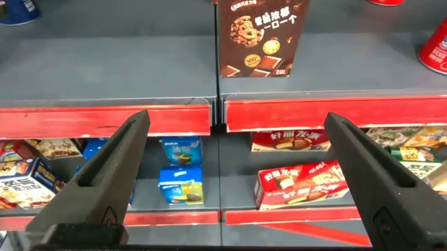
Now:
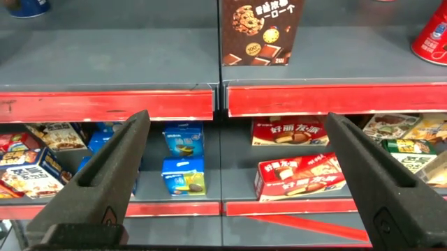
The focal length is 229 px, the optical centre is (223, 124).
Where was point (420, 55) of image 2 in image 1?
[428, 65]
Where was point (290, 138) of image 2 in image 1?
[291, 144]
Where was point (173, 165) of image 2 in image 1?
[170, 175]
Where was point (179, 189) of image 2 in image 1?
[177, 198]
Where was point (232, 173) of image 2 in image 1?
[231, 181]
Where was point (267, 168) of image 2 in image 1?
[267, 177]
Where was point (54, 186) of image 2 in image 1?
[48, 197]
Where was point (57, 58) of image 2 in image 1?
[45, 69]
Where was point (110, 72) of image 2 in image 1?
[100, 85]
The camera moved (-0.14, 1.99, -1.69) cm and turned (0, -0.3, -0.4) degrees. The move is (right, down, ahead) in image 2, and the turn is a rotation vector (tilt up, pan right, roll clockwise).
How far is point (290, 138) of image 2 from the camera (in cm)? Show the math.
In image 1: (291, 144)
Lens distortion: small
With the camera's turn undone = (291, 144) rotated by (0, 0.3, 0.4) degrees = (292, 145)
Disparity in y = 145 - 138 = 7 px, too small to triangulate
Depth ~ 72.5 cm
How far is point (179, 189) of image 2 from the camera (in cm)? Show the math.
In image 1: (177, 198)
Lens distortion: small
With the camera's turn undone = (177, 198) rotated by (0, 0.3, 0.4) degrees = (178, 198)
Disparity in y = 198 - 189 = 9 px, too small to triangulate
Depth ~ 62.5 cm
